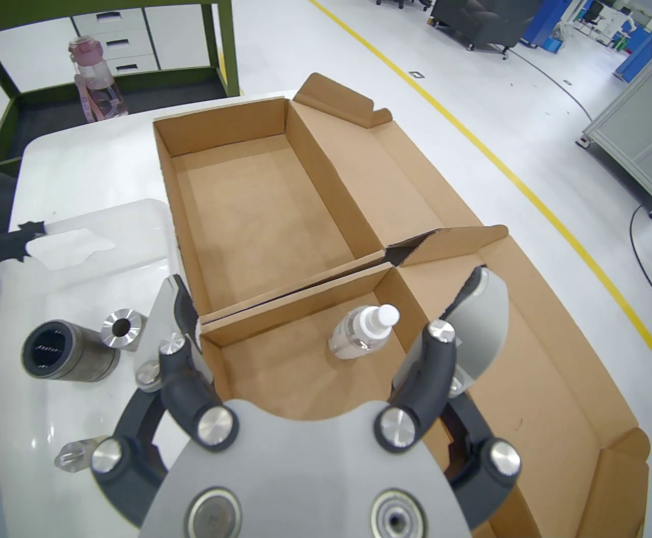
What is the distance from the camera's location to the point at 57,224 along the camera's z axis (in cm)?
22.3

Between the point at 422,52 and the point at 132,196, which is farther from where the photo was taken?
the point at 422,52

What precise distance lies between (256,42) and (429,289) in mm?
2464

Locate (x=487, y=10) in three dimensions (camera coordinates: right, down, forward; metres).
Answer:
(1.726, -2.514, 2.191)

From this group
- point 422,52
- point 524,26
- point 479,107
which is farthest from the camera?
point 524,26

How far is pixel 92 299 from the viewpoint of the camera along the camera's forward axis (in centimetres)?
28.8

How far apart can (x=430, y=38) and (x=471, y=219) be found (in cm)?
328.6

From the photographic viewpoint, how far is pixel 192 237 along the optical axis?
0.337m

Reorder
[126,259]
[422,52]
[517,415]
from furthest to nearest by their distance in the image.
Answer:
[422,52]
[126,259]
[517,415]

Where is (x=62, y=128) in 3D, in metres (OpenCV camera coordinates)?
(-0.763, -0.389, 0.664)

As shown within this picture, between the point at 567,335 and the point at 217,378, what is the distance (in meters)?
0.457

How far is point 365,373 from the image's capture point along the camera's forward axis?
28.0 centimetres

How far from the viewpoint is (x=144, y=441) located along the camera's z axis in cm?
7.3

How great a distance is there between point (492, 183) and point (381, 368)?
159.8cm

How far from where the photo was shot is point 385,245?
28.5 centimetres

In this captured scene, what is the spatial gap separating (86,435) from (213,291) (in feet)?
0.629

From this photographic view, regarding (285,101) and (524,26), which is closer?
(285,101)

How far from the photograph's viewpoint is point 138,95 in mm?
760

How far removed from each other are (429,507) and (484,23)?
377.0 cm

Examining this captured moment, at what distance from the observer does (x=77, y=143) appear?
1.319 feet

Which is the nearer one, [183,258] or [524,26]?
[183,258]

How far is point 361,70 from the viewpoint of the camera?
73.10 inches

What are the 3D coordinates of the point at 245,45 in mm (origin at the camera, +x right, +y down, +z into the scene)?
(-569, -1670, 1828)
